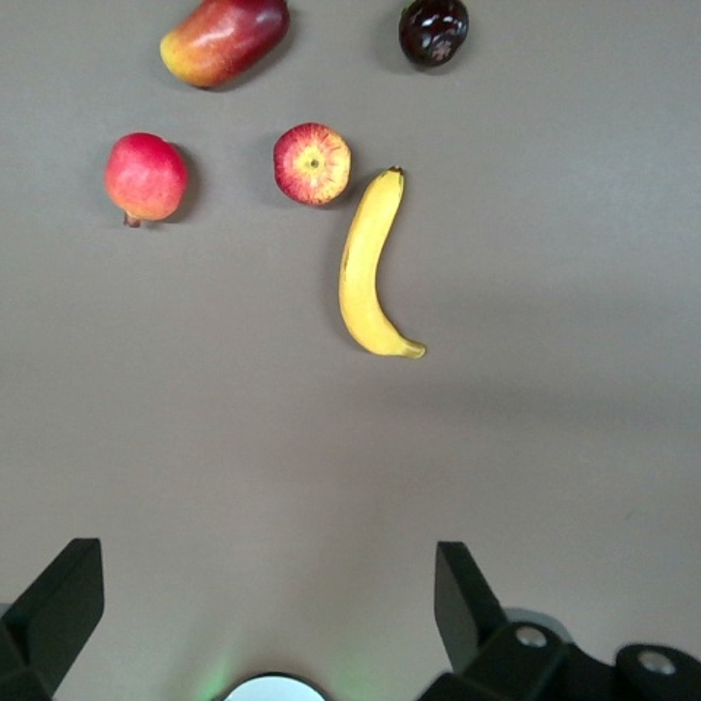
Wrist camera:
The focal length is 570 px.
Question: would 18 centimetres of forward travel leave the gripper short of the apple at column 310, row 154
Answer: yes

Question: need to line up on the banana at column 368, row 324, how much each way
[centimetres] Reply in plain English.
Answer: The lateral and vertical move bringing the gripper in line with the banana at column 368, row 324 is 7.4 centimetres to the right and 5.8 centimetres up.

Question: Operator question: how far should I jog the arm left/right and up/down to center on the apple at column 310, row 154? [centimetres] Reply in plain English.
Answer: Before approaching the apple at column 310, row 154, the arm must first move 1.5 centimetres to the right and 21.2 centimetres up.

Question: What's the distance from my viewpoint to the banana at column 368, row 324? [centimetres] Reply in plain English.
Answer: The camera is separated from the banana at column 368, row 324 by 56.8 centimetres.

